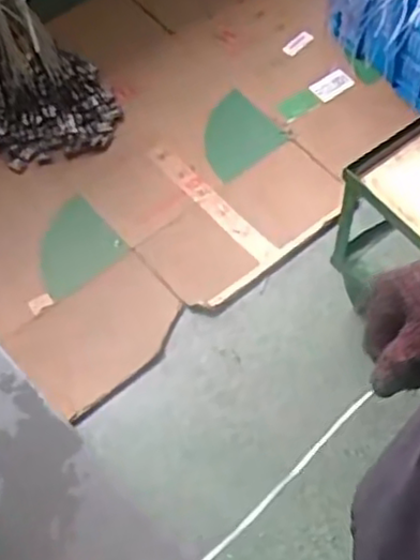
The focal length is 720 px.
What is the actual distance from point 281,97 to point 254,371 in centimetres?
71.8

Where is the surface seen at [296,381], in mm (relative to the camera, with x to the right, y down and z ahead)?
(169, 199, 1400)

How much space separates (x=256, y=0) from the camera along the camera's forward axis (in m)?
1.798

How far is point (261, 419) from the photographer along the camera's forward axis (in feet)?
4.511

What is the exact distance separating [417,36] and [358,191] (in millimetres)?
523

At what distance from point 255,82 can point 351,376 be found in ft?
2.628

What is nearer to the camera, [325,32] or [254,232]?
[254,232]

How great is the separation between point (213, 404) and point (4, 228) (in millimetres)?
658

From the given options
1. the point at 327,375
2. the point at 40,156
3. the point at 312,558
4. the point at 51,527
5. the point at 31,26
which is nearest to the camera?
the point at 51,527

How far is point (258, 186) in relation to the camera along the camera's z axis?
1.629 metres

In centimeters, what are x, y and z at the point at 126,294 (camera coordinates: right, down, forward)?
(-16.6, 3.1, 148.3)

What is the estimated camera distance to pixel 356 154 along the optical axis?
1679 mm

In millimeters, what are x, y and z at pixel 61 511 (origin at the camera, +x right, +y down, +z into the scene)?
(-113, 177, 557)

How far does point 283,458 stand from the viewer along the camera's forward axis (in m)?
1.322

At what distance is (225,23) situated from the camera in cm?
180.7

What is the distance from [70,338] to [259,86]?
78.9cm

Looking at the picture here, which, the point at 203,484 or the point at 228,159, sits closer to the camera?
the point at 203,484

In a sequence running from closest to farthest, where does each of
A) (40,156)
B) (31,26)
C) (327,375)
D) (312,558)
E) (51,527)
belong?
(51,527) < (312,558) < (327,375) < (31,26) < (40,156)

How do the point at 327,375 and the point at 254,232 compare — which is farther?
the point at 254,232

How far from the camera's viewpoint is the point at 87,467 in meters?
0.573

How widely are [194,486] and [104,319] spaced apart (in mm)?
375

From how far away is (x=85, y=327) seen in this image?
144.0 cm

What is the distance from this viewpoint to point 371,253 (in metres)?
1.383
